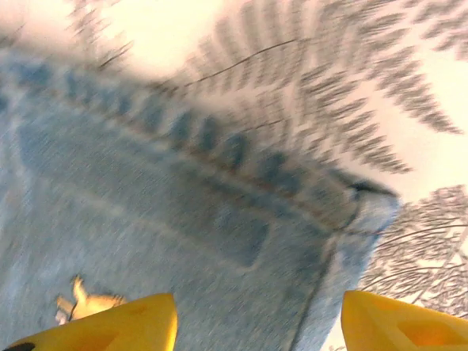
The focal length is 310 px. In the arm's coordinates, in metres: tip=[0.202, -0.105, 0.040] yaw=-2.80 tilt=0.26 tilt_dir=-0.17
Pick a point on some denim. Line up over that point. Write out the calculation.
Denim: at (132, 193)
Going straight down, the gripper lands at: (275, 257)
Gap right in the picture: about -0.058 m
Gap up in the picture: about 0.024 m
Picture right, in the arm's axes = (cos(yaw), sin(yaw)) = (cos(-2.80), sin(-2.80)) = (-0.942, -0.335)
Picture up, in the arm's axes = (-sin(yaw), cos(yaw)) = (0.335, -0.942)
Move = gap right * picture right + gap up * picture up = -0.058 * (-0.942, -0.335) + 0.024 * (0.335, -0.942) = (0.063, -0.003) m
Target = tip + move = (0.202, -0.105) + (0.063, -0.003) = (0.265, -0.108) m
Length of the move = sqrt(0.063^2 + (-0.003)^2) = 0.063 m
Lined up before moving (within 0.02 m)? 0.063 >= 0.02, so no
